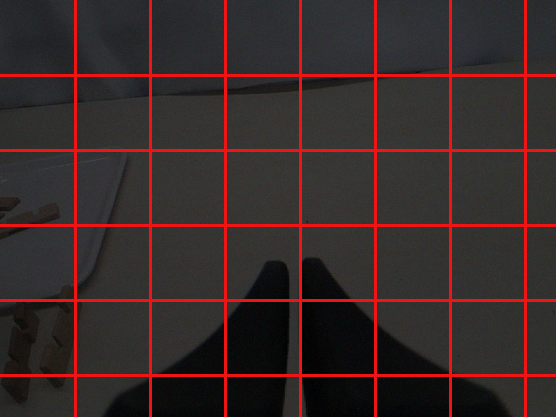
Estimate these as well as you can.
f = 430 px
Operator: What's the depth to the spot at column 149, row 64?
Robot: about 0.667 metres
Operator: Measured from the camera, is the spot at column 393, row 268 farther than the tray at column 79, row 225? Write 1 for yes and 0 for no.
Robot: 0
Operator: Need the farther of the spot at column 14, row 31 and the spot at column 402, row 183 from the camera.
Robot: the spot at column 14, row 31
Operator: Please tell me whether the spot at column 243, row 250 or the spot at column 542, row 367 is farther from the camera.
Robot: the spot at column 243, row 250
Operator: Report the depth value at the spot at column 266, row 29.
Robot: about 0.619 metres
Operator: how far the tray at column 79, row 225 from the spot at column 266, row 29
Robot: about 0.372 metres
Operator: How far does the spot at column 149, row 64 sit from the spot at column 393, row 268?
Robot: about 0.502 metres
